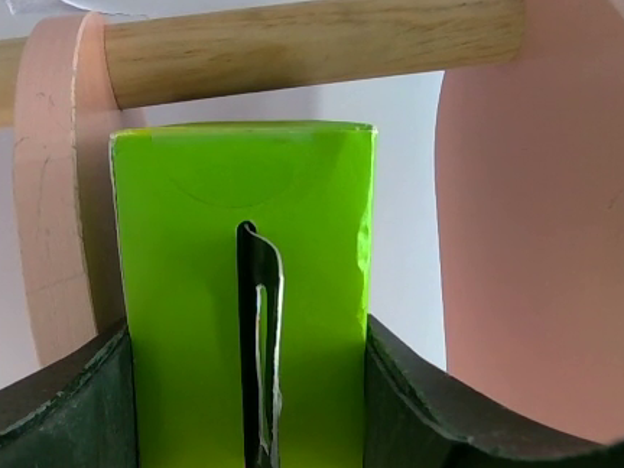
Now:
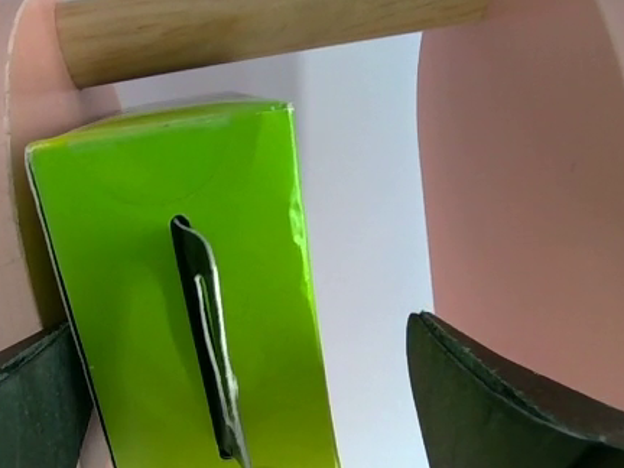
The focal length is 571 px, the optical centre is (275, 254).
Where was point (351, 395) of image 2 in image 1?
hidden
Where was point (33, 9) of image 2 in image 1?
[90, 29]
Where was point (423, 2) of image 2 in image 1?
[461, 40]
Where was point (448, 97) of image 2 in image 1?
[471, 133]
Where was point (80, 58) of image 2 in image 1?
[126, 79]
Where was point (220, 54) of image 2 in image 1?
[263, 81]
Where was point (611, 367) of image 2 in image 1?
out of view
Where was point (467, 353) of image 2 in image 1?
on the gripper
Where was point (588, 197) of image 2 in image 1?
out of view
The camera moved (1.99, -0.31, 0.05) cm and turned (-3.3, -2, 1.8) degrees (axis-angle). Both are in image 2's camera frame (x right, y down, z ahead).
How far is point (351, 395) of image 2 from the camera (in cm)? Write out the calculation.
Same point in image 1: hidden, so can't triangulate
Estimated depth ≈ 44.0 cm
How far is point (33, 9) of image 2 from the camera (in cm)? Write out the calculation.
Same point in image 1: (90, 29)
Lens distortion: small
Without the rotation = (90, 29) rotated by (3.3, 2, -1.8) degrees = (100, -1)
Disparity in x = 100 - 33 = 67 px
Pixels from centre = 100 - 275 = -175 px
Depth = (focal length · move right - pixels from centre · move ahead) / disparity = (571 · 1.99 - (-175) · 0.05) / 67 = (1136.29 - (-8.75)) / 67 = 1145.04 / 67 = 17.1 cm
